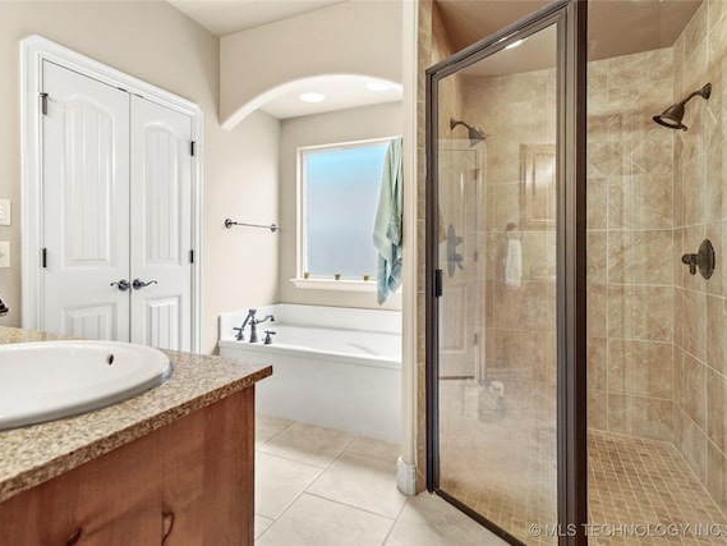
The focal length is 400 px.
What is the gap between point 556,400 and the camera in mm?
1407

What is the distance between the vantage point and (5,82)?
177 centimetres

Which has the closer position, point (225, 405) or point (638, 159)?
point (225, 405)

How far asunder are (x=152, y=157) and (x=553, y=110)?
7.21 ft

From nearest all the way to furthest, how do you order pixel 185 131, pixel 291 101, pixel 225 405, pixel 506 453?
pixel 225 405 → pixel 506 453 → pixel 185 131 → pixel 291 101

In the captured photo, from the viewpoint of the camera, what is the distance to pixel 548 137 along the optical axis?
144cm

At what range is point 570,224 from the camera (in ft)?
4.33

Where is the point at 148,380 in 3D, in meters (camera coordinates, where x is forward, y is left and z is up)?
(0.72, 0.39, -0.19)

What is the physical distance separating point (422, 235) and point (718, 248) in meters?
1.30

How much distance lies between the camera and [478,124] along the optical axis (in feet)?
5.69

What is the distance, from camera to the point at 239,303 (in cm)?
327

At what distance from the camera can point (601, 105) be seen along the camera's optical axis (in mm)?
2324

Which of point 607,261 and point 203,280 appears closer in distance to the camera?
point 607,261

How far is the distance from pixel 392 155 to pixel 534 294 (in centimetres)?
110

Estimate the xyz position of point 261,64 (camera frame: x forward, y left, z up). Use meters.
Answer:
(2.76, 0.70, 1.43)

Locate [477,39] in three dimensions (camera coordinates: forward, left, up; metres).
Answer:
(2.17, -0.61, 1.25)

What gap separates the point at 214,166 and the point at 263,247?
884 mm

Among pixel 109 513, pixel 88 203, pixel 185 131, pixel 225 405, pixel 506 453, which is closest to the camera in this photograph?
pixel 109 513

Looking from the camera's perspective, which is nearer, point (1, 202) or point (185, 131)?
point (1, 202)

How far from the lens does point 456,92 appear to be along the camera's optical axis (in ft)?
5.87

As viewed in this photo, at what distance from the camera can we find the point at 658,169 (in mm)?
2294

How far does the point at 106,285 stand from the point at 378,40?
82.1 inches

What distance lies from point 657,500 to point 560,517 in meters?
0.87
